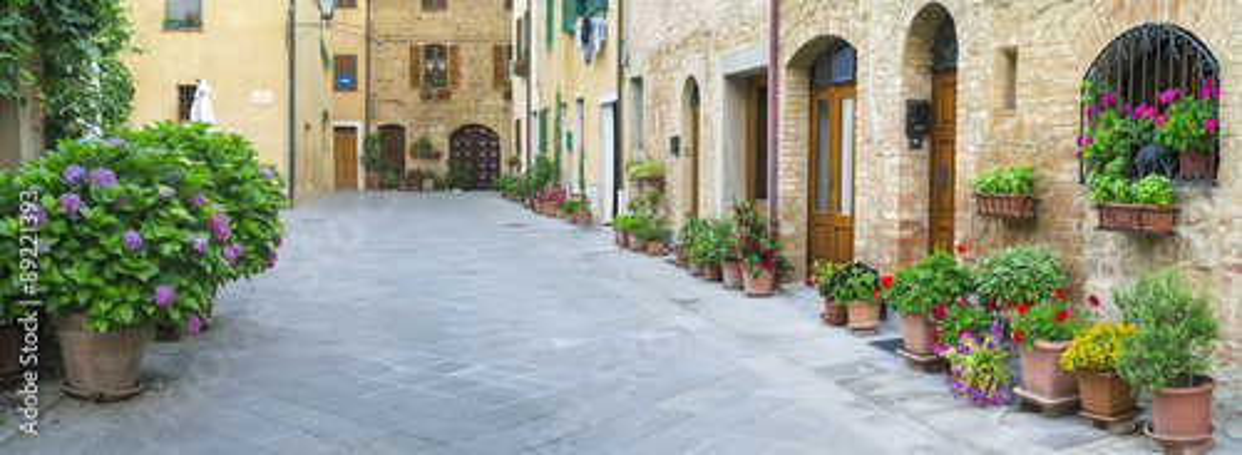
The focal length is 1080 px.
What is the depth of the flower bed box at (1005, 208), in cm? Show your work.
Opposite edges: (975, 205), (1037, 208)
Physical span ≈ 34.0 cm
Span in the image = √((1037 − 975)² + (208 − 205)²) = 62 px
Depth = focal length × physical span / span in the image = 1080 × 34.0 / 62 = 592.3 cm
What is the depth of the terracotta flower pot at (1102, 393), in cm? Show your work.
Opposite edges: (1079, 395), (1136, 395)
Physical span ≈ 25.0 cm
Span in the image = 1136 − 1079 = 57 px
Depth = focal length × physical span / span in the image = 1080 × 25.0 / 57 = 473.7 cm
